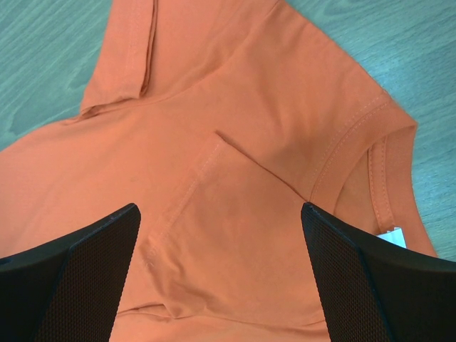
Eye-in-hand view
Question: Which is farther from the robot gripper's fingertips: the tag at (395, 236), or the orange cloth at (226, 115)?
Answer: the tag

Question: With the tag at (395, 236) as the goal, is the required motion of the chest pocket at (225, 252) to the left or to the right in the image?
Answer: right

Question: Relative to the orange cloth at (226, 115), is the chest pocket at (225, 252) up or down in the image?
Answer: down

